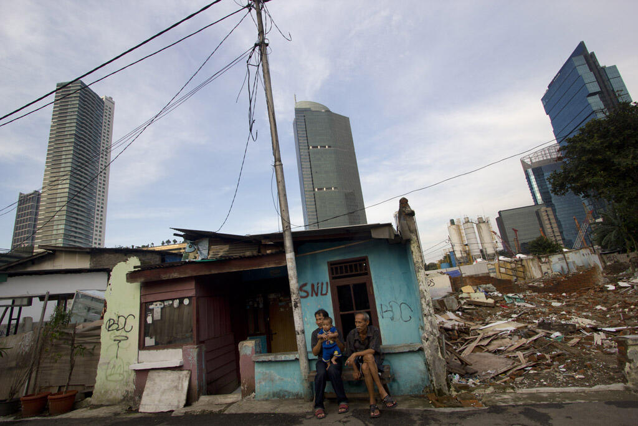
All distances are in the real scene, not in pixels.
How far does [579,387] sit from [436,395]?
253cm

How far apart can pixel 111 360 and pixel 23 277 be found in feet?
28.3

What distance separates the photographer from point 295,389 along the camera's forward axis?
5594mm

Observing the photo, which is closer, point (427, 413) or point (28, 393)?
point (427, 413)

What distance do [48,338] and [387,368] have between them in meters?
8.35

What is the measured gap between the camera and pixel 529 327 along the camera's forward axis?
854 cm

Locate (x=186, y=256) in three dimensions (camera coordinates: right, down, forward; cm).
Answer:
(-435, 143, 954)

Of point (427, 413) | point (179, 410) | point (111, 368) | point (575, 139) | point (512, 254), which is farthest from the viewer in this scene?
point (512, 254)

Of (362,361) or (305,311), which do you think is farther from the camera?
(305,311)

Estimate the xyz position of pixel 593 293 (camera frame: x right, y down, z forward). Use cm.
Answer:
(1350, 395, 1427)

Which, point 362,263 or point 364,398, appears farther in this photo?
point 362,263

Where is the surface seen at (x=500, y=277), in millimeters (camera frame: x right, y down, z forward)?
(16559, 5851, 26453)

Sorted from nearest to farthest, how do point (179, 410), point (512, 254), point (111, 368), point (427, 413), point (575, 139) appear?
point (427, 413) → point (179, 410) → point (111, 368) → point (575, 139) → point (512, 254)

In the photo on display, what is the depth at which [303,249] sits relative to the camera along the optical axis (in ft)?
21.9

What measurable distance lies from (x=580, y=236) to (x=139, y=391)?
240ft

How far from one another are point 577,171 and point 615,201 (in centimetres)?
259

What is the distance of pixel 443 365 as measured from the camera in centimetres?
486

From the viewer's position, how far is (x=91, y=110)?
31.1m

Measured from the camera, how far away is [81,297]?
10367 mm

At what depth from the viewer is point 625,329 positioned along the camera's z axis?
7.75 meters

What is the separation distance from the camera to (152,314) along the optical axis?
23.4 feet

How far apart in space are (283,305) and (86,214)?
91.7 metres

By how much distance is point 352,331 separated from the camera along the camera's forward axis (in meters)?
5.12
